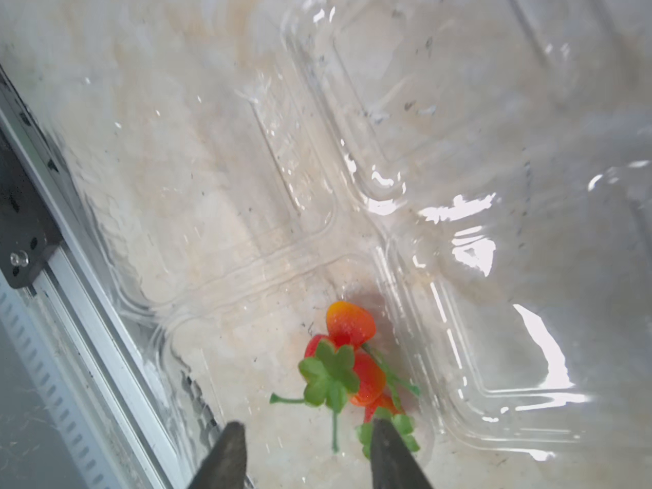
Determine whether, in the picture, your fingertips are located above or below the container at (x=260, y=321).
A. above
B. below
B
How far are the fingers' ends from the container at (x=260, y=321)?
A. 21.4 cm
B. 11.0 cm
B
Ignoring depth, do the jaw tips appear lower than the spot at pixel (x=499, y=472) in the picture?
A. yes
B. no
B
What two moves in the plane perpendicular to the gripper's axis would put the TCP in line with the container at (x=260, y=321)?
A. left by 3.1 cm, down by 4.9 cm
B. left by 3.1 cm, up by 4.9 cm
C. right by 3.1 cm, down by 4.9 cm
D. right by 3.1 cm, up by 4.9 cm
A
